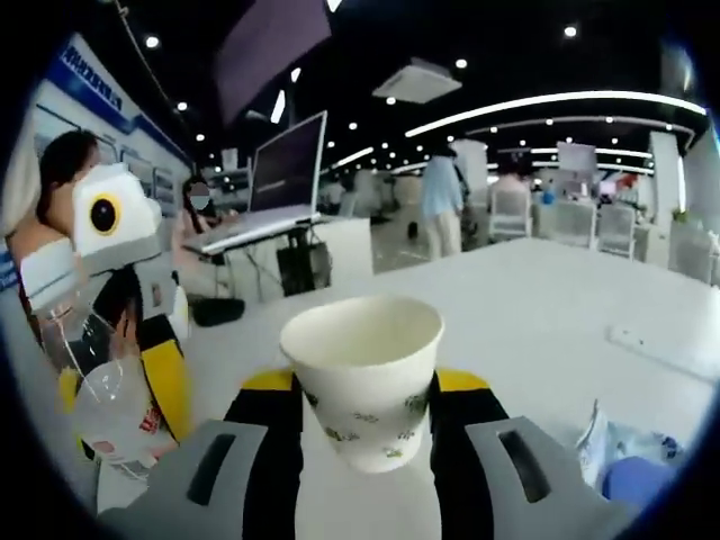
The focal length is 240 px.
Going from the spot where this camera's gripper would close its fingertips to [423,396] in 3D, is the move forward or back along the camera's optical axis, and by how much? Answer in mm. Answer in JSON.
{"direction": "back", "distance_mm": 44}

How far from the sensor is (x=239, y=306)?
1.229 feet

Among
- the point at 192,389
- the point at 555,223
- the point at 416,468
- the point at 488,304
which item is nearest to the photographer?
the point at 416,468

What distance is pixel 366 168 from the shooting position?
4834mm

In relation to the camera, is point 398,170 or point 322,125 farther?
point 398,170

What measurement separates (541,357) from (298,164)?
57.5 centimetres

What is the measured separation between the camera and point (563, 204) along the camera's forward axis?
5.009 feet

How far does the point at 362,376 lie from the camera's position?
0.07m

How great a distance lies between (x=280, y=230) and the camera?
1.412 feet

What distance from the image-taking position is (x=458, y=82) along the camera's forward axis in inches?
89.25

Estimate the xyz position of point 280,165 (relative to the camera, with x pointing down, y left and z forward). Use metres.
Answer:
(-0.263, 0.220, 0.563)

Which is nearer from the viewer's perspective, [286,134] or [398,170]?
[286,134]

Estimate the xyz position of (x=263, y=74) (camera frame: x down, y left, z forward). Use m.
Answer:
(-0.498, 0.262, 0.431)

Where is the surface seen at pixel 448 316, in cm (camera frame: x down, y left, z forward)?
(7.2, -11.9, 32.0)

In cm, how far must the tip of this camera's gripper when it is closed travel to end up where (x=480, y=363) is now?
14.6

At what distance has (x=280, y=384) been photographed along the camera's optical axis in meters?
0.08

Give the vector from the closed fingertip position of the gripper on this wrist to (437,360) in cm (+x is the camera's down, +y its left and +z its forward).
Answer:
(4.5, -6.6, 10.4)

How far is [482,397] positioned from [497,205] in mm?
2679

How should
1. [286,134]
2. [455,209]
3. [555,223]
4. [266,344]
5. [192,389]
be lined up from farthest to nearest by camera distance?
[455,209] > [555,223] > [286,134] > [266,344] > [192,389]

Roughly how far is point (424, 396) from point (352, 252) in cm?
186.2

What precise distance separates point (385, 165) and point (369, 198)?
80.8cm

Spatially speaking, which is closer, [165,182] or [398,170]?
[165,182]

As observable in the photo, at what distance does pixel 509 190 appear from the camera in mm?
2118

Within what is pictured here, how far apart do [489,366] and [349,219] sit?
5.799 feet

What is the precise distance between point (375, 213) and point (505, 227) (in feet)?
10.56

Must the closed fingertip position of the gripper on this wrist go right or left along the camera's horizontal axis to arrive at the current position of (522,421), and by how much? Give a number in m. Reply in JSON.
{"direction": "right", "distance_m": 0.039}

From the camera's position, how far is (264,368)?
0.24 meters
